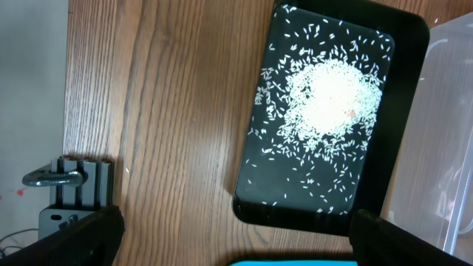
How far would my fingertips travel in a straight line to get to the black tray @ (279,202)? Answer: My estimate: 23.6 centimeters.
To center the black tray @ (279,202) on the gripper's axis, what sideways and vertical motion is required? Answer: It's 5.6 centimeters to the right and 14.9 centimeters down in the gripper's frame.
